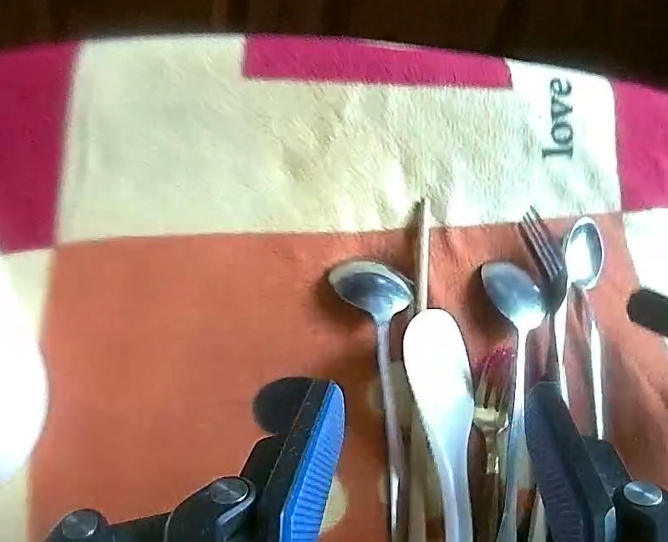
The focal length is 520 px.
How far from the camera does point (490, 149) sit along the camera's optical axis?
0.948 feet

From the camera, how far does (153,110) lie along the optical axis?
0.249 meters

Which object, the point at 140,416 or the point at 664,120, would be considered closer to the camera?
the point at 140,416

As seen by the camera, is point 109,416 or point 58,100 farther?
point 58,100

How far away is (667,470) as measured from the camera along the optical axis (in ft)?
0.707

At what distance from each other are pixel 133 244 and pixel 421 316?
0.145 m

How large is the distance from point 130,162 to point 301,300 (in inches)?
4.48

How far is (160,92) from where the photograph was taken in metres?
0.249

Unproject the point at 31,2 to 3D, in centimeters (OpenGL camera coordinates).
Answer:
(-43.0, 35.4, -54.2)

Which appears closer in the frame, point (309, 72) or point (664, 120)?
point (309, 72)

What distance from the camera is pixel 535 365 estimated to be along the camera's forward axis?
0.240 meters

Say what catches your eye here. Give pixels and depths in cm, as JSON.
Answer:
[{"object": "white plastic soup spoon", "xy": [443, 397], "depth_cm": 20.8}, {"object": "gold-coloured fork", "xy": [491, 405], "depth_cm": 22.7}, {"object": "thin wooden chopstick", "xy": [424, 262], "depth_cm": 25.8}, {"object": "round bowl", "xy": [375, 296], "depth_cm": 24.3}, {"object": "steel fork", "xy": [543, 246], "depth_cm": 28.3}, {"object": "smaller steel teaspoon", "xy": [585, 250], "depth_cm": 28.2}]

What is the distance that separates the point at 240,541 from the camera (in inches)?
2.98

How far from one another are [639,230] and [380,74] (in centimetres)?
20.1

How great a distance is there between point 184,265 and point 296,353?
0.070m

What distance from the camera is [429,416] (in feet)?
0.641

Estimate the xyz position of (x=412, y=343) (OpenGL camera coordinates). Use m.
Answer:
(0.031, -0.029, -0.204)

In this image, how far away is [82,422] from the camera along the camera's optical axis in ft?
0.649
